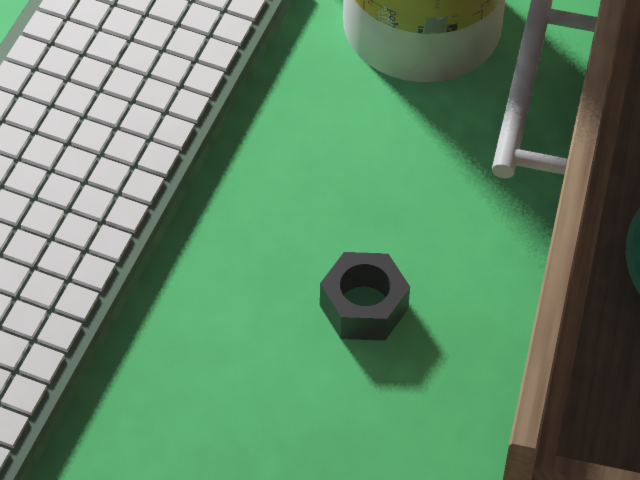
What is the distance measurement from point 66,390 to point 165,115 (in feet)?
0.562

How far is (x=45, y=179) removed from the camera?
1.046 meters

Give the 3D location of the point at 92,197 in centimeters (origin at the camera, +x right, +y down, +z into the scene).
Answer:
(-11.5, -2.2, 103.7)

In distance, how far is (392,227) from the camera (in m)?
1.049

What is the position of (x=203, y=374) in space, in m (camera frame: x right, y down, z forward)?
(-0.057, 0.066, 0.997)

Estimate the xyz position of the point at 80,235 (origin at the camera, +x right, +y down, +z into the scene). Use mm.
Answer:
(-120, -2, 1023)

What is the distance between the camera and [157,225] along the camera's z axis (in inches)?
40.62

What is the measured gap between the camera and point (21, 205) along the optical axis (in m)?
1.033

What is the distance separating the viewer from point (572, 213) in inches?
36.00

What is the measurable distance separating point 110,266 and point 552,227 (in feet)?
0.745

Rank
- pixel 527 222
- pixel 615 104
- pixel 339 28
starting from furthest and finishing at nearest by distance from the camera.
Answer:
pixel 339 28
pixel 527 222
pixel 615 104

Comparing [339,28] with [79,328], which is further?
[339,28]

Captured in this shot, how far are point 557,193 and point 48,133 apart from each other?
0.266 meters

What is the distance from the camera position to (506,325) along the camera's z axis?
101.6 cm

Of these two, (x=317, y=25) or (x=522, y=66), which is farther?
(x=317, y=25)

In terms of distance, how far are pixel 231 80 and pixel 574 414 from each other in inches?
10.41

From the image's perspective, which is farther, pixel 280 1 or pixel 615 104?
pixel 280 1

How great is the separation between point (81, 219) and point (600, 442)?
28.2 cm

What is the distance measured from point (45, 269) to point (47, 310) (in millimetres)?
23

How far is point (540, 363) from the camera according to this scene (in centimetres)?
86.9

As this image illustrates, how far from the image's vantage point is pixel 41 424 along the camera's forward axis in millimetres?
965

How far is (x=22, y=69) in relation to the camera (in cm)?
108.4

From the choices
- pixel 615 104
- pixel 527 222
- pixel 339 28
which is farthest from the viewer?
pixel 339 28
